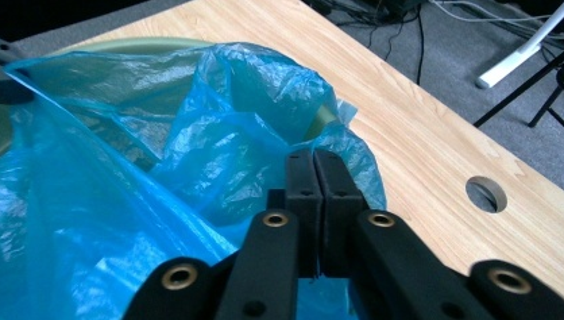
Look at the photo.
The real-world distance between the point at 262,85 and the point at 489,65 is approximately 168.6 centimeters.
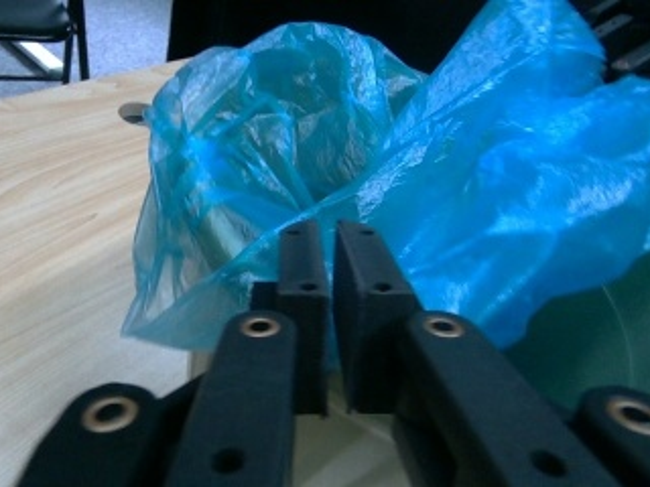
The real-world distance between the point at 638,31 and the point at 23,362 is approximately 40.9 centimeters.
